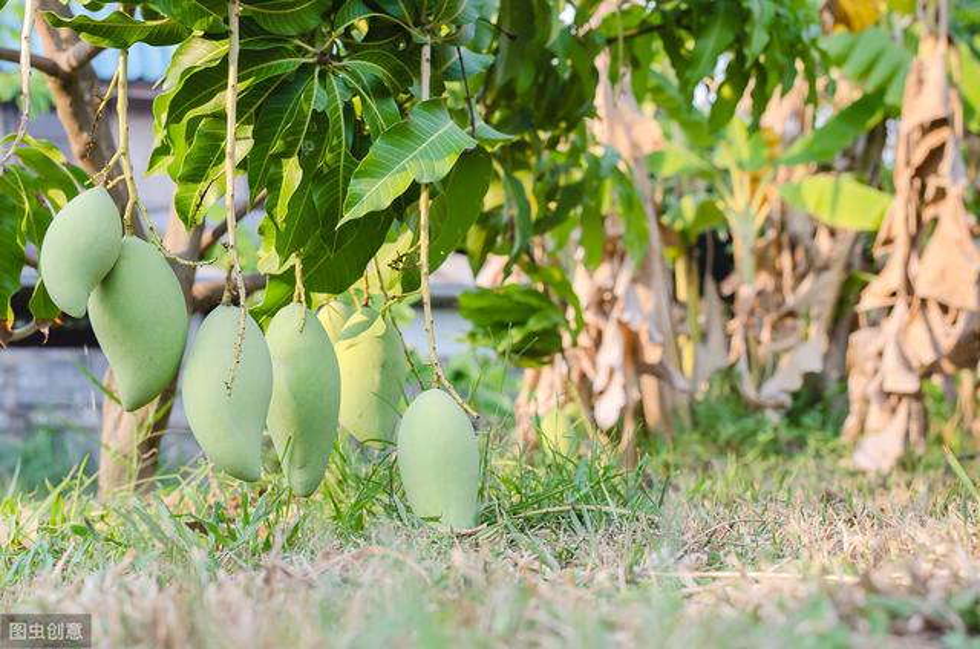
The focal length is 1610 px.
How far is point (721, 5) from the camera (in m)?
1.83
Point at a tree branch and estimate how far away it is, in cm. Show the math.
Location: (218, 288)
Edges: (192, 300), (264, 279)
Span in the image = √((264 − 192)² + (300 − 279)²) = 75 px
Actual span ≈ 9.1 cm
Distance = focal length × actual span / span in the image = 1610 × 9.1 / 75 = 195.3 cm
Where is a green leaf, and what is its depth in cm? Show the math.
Location: (120, 29)
Edges: (48, 23), (189, 35)
Span in the image = √((189 − 48)² + (35 − 23)²) = 142 px
Actual span ≈ 10.3 cm
Distance = focal length × actual span / span in the image = 1610 × 10.3 / 142 = 116.8 cm
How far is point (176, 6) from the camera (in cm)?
114.9
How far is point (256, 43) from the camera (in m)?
1.22
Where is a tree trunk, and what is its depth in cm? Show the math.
Location: (153, 418)
Edges: (117, 489), (193, 228)
Span in the image = √((193 − 117)² + (489 − 228)²) = 272 px
Actual span ≈ 32.2 cm
Distance = focal length × actual span / span in the image = 1610 × 32.2 / 272 = 190.6 cm
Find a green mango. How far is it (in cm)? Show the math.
Location: (302, 395)
Edges: (297, 303), (308, 495)
Span in the image = √((308 − 297)² + (495 − 303)²) = 192 px
Actual span ≈ 13.6 cm
Distance = focal length × actual span / span in the image = 1610 × 13.6 / 192 = 114.0 cm
